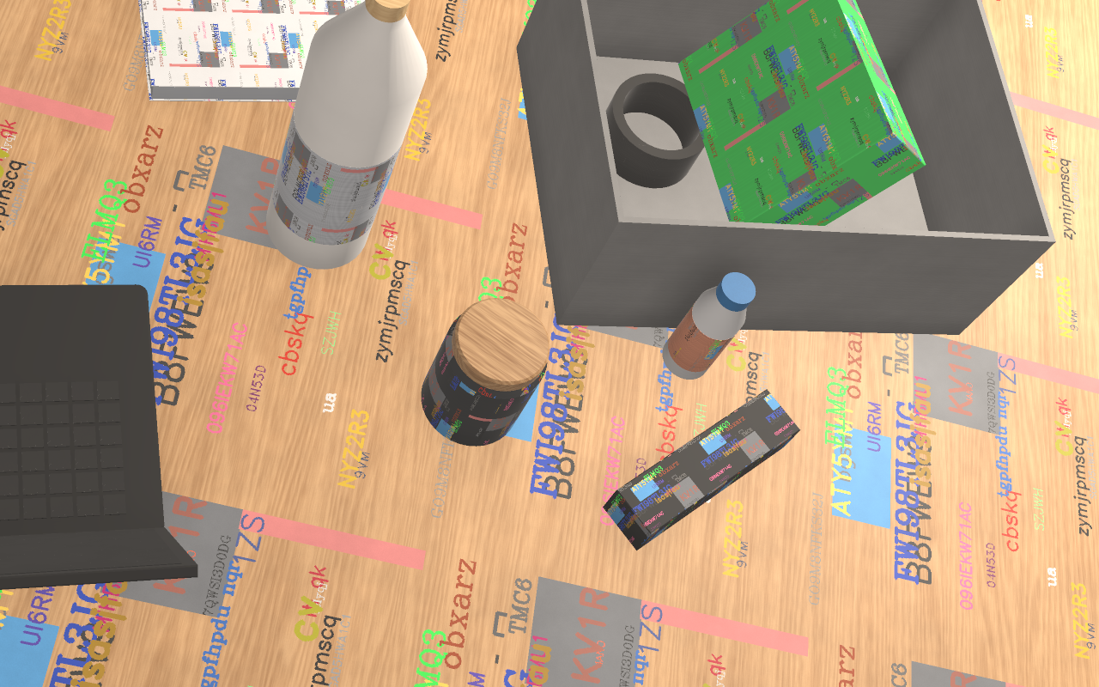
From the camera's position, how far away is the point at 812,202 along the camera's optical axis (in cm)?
140.5

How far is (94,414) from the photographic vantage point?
1.27 m

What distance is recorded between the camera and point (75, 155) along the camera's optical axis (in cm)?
138.4

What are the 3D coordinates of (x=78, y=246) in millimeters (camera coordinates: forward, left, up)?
(1346, 382, 78)

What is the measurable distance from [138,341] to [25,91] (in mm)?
259

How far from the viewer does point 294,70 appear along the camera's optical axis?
1462 millimetres

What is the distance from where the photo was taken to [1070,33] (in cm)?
181.0

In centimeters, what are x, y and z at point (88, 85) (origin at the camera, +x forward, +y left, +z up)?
(142.0, 39.6, 22.1)

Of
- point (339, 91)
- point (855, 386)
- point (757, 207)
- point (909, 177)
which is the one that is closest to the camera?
point (339, 91)

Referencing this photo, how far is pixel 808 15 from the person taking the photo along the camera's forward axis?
4.785ft

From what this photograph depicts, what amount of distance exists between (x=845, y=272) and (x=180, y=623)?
623mm

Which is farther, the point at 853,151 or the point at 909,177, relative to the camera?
the point at 909,177

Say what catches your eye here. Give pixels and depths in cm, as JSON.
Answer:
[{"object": "jar", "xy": [485, 372], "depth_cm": 126.6}, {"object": "box", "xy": [700, 469], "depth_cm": 137.0}]

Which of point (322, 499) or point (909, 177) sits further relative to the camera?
point (909, 177)

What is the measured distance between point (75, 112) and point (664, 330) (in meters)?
0.54

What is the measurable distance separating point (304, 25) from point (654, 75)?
324mm

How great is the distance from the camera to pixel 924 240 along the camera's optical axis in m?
1.39

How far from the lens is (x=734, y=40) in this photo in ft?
4.93
